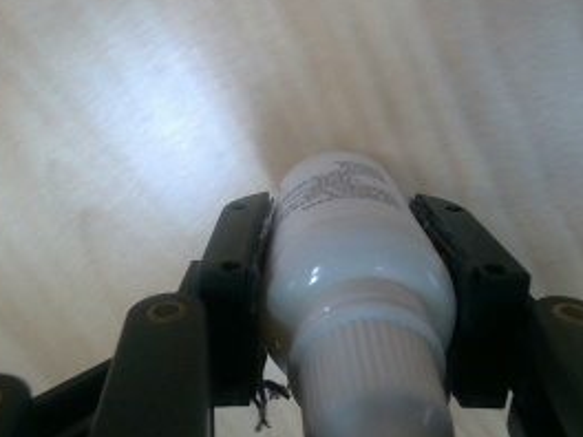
Operator: For the log: distance between the spot at x=431, y=27 and the spot at x=224, y=93? (Unit: cm) Round it.
Robot: about 5cm
Operator: i need the depth for the spot at x=464, y=9
(Unit: cm) Round it.
Robot: about 11cm
Operator: Let me know the depth of the spot at x=224, y=93. (Unit: cm) Round it.
Robot: about 12cm
Operator: What's the camera depth reading for the spot at x=467, y=71? (Unit: cm) Round it.
Robot: about 11cm
Operator: How far is the spot at x=45, y=78 from me, looking through this camera? (Unit: cm) Round it.
Robot: about 12cm
Operator: distance from camera to the spot at x=431, y=27? (Unit: cm) Round it.
Robot: about 11cm
Operator: Along the viewing direction, how far away is the spot at x=67, y=115? (Unit: cm) Round it.
Robot: about 12cm
